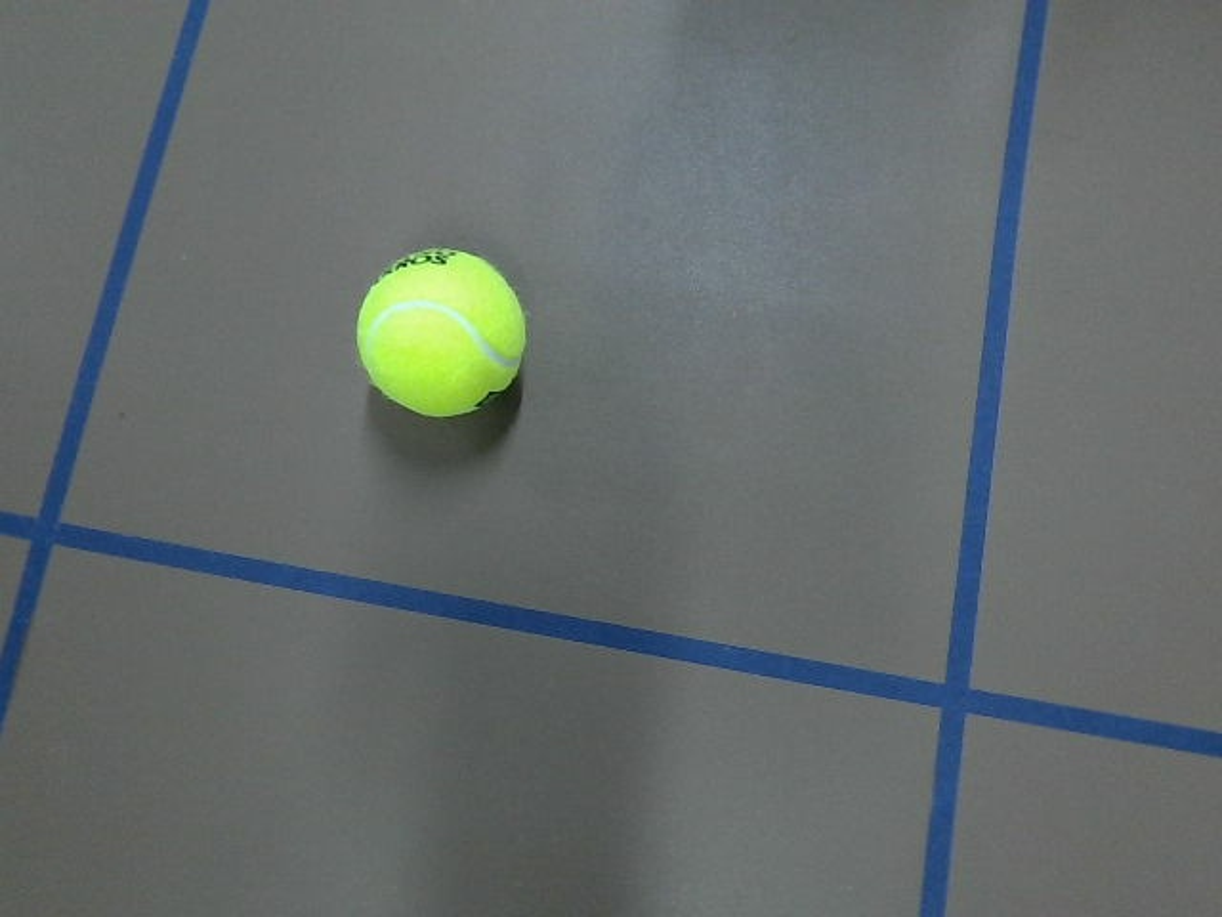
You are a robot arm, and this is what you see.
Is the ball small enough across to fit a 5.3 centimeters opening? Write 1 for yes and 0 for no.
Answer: 0
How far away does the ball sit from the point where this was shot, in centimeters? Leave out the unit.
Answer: 33.7
